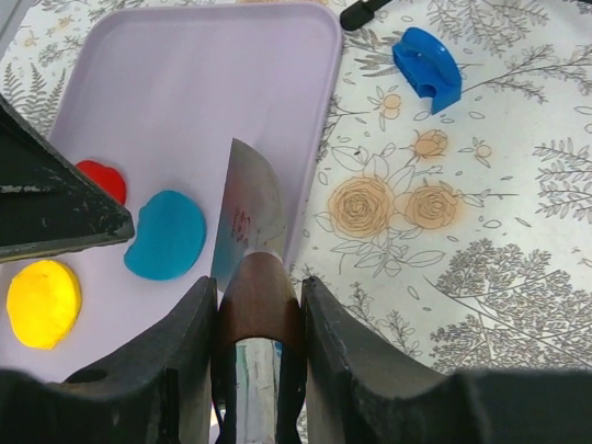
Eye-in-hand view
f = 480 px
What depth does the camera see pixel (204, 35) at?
36.1 centimetres

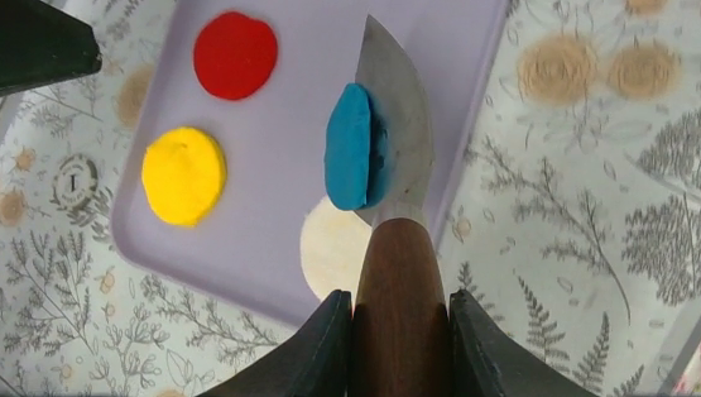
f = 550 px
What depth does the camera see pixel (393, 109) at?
23.3 centimetres

